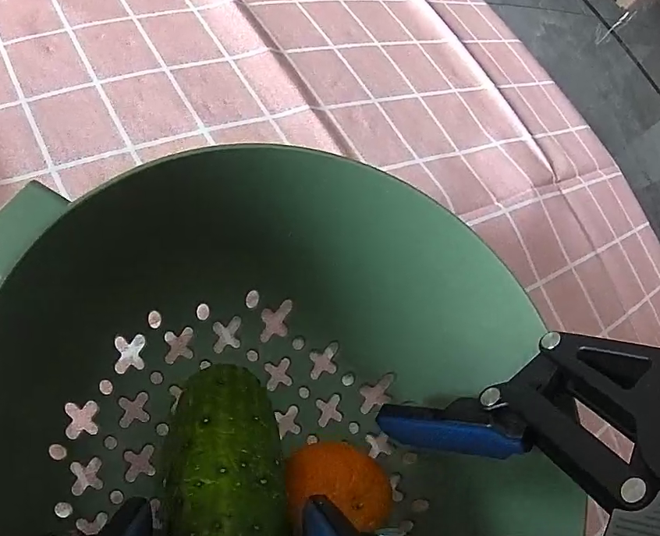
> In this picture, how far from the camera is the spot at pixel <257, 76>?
30.9 centimeters
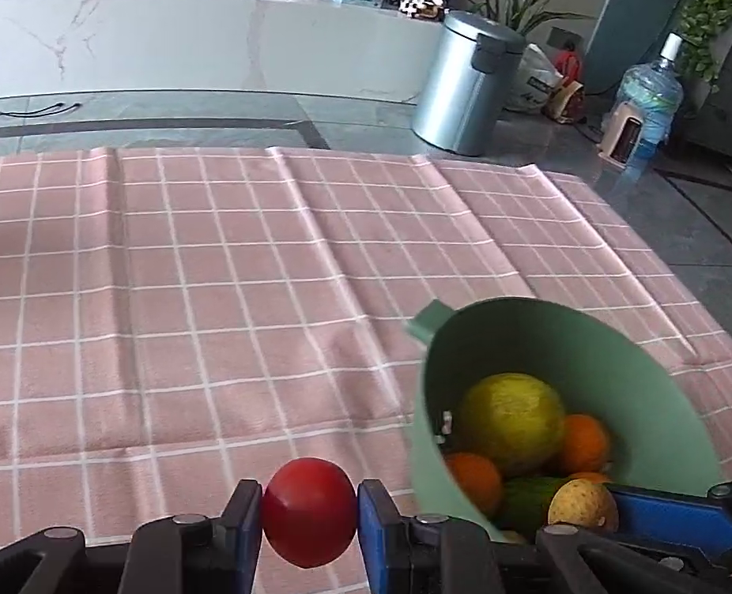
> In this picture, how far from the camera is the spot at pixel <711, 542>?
14.2 centimeters
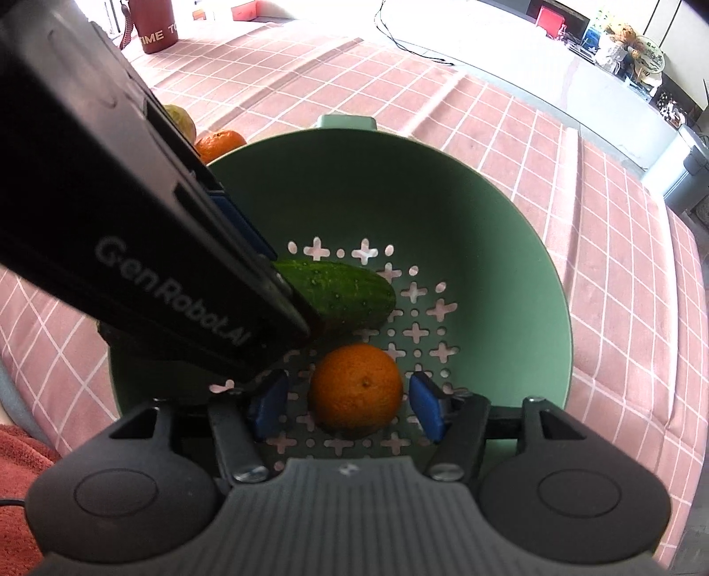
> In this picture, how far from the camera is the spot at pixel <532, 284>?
13.9 centimeters
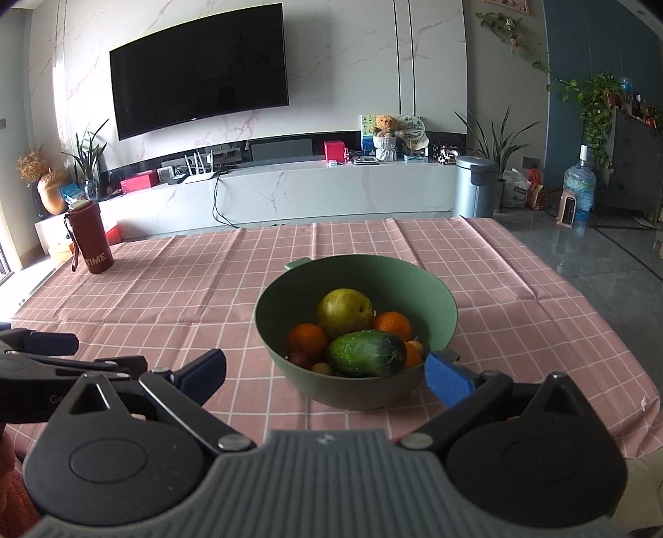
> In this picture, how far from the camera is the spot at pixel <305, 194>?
177.9 centimeters
